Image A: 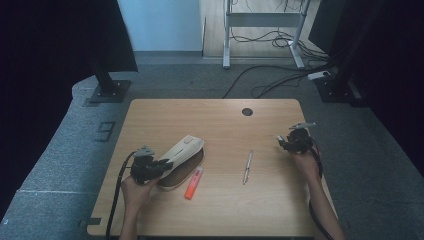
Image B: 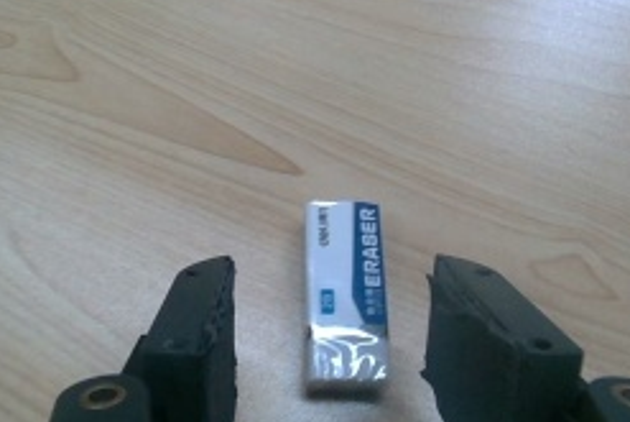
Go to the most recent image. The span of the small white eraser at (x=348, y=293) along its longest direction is 4 cm.
